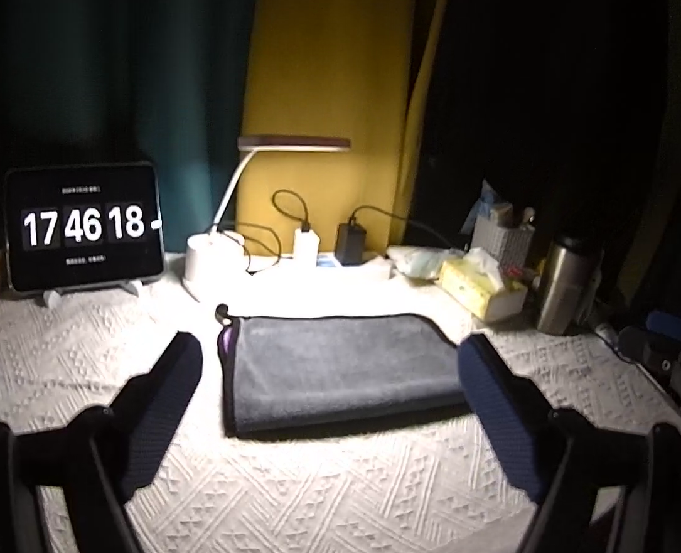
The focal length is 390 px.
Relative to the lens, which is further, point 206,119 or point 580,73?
point 580,73

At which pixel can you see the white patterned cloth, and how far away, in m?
(267, 516), 0.274 m

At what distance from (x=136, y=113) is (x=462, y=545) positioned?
0.696 meters

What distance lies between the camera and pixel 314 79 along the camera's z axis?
0.537m

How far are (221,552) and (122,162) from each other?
57.1cm

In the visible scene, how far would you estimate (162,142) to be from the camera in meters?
0.532

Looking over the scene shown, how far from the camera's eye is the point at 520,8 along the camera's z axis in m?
0.618

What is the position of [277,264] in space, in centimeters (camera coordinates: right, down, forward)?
(-11.2, -2.1, 67.6)

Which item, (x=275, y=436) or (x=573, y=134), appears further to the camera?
(x=573, y=134)

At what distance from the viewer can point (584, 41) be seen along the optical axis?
2.274ft

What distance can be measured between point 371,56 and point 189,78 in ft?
0.933

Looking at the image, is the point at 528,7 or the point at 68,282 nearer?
the point at 68,282

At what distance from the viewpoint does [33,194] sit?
420mm

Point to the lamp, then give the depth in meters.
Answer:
(230,234), 0.603 meters

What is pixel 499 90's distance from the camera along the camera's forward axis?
693 millimetres

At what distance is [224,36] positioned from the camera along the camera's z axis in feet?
1.618

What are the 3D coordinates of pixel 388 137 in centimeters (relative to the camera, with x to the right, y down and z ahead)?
(8.2, -23.1, 61.0)

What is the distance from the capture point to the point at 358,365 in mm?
468

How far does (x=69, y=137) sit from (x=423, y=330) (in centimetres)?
63.2
